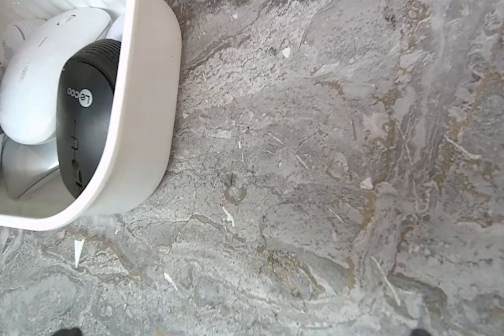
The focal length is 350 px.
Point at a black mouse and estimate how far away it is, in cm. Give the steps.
Pixel: (87, 82)
Edges: (70, 192), (93, 42)
Size in the image = sqrt((93 - 70)^2 + (192 - 42)^2) = 152 px
Real size ≈ 8.8 cm
Depth = focal length * real size / size in the image = 350 * 8.8 / 152 = 20.3 cm
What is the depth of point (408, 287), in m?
0.164
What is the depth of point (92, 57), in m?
0.195
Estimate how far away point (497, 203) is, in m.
0.155
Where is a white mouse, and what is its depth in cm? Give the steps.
Pixel: (29, 87)
Edges: (12, 139), (76, 9)
Size in the image = sqrt((76 - 12)^2 + (139 - 9)^2) = 145 px
Real size ≈ 10.0 cm
Depth = focal length * real size / size in the image = 350 * 10.0 / 145 = 24.1 cm
